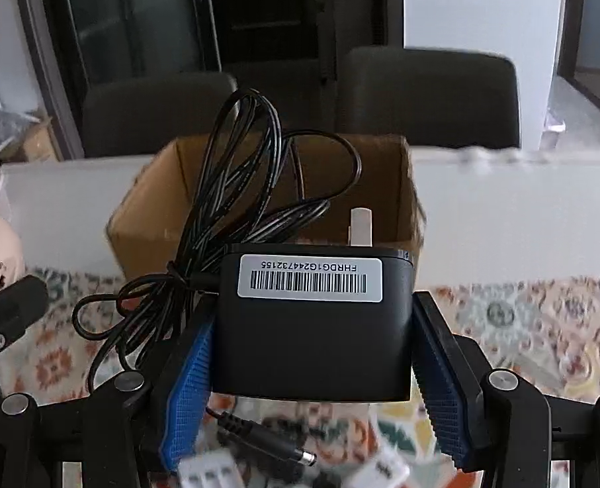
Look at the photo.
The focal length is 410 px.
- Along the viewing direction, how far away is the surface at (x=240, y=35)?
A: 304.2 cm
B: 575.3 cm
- A
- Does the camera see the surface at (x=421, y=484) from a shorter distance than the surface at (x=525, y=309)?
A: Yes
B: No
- A
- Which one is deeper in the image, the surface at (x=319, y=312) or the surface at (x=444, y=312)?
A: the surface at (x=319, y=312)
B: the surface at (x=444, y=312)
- B
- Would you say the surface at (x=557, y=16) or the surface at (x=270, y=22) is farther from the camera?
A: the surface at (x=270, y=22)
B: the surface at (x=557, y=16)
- A
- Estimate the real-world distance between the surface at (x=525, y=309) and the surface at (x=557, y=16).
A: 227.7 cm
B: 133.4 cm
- B
